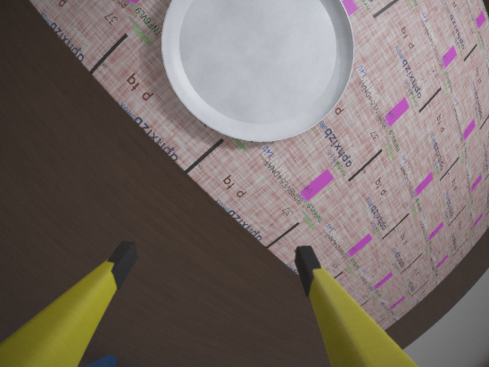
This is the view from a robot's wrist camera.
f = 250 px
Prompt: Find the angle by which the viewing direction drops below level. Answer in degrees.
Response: 64

